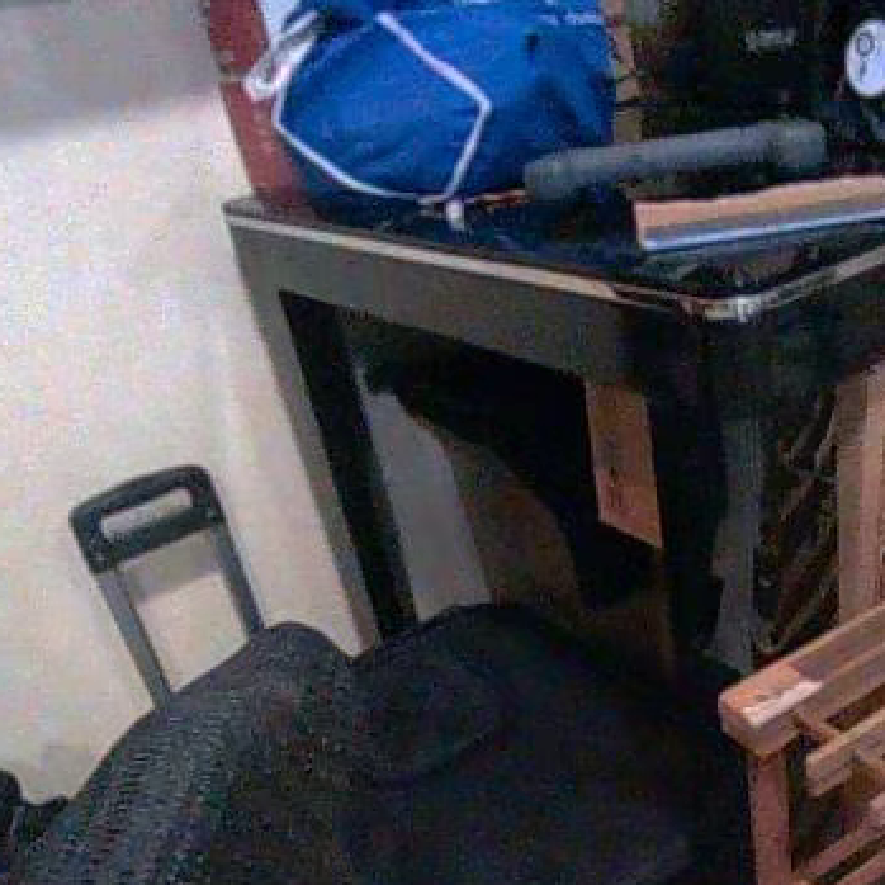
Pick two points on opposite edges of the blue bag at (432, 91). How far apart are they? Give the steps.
Physical span: about 28.4 cm
Endpoints: (249, 91), (612, 91)
Span in the image = 612 - 249 = 363 px
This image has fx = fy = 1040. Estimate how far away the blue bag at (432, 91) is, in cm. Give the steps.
Depth = focal length * physical span / span in the image = 1040 * 28.4 / 363 = 81.4 cm
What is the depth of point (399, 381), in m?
1.094
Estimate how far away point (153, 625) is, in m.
1.067
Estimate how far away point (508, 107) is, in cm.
74.5
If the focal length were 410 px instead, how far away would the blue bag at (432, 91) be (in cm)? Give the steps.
Depth = focal length * physical span / span in the image = 410 * 28.4 / 363 = 32.1 cm
